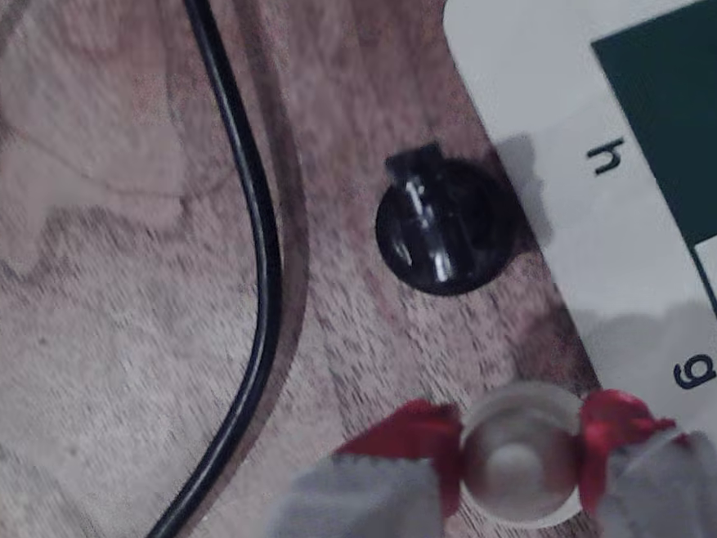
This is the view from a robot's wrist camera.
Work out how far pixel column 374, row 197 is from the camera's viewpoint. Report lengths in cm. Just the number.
16.2
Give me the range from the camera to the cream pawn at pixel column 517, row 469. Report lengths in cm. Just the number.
12.1
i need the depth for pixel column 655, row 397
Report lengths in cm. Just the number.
15.5
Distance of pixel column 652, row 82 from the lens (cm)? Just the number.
15.5
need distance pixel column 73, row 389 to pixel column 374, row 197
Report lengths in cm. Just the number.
6.3
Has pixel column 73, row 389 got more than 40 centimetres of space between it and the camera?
No.
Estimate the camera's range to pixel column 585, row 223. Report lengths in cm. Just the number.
15.7
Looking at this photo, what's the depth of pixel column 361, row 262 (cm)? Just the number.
16.2
